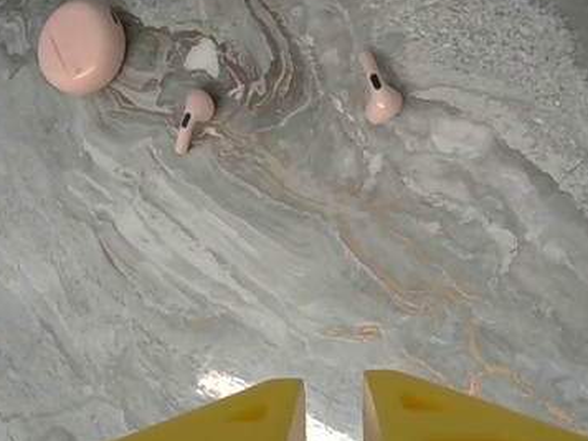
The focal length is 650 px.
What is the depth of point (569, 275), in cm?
23.9
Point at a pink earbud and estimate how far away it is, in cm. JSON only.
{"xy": [197, 104], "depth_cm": 30.2}
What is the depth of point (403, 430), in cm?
7.2
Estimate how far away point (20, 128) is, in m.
0.37
